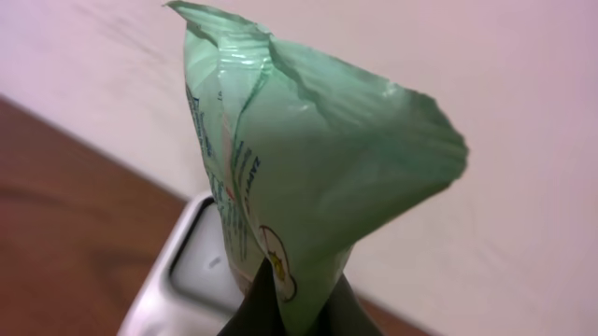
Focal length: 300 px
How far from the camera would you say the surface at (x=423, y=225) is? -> 302 millimeters
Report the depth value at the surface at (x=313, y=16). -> 218 millimeters
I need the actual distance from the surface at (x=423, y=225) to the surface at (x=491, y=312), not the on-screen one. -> 163 millimeters
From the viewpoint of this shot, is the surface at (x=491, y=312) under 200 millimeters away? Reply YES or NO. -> NO
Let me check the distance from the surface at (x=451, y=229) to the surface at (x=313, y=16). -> 235 millimeters
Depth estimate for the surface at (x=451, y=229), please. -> 297 millimeters
